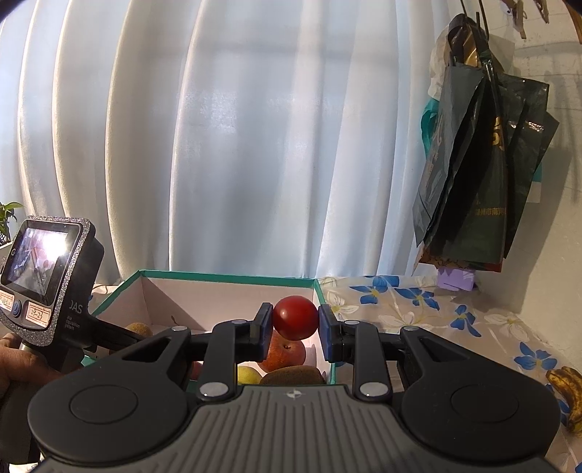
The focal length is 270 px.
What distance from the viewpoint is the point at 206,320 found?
0.41 meters

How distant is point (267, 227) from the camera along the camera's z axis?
1.944ft

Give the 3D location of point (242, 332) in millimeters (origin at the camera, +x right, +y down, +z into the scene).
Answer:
(-20, 33, 99)

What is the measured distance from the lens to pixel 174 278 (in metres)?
0.39

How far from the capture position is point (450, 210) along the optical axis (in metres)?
0.38

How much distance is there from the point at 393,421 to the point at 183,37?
634mm

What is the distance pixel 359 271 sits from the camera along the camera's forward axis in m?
0.65

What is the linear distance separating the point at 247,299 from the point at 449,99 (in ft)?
1.50

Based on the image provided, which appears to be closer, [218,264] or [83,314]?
[83,314]

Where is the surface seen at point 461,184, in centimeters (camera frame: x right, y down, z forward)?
(25.9, -9.5, 35.6)

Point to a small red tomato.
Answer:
[295, 317]

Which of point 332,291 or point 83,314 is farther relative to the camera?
point 332,291

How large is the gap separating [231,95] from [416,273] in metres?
0.60

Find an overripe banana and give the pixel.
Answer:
[569, 393]

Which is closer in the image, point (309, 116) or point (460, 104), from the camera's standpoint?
point (460, 104)

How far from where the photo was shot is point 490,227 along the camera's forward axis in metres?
0.34

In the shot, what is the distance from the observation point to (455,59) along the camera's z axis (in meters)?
0.32

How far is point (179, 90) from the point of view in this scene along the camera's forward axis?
1.456 ft

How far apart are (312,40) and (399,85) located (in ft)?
0.70
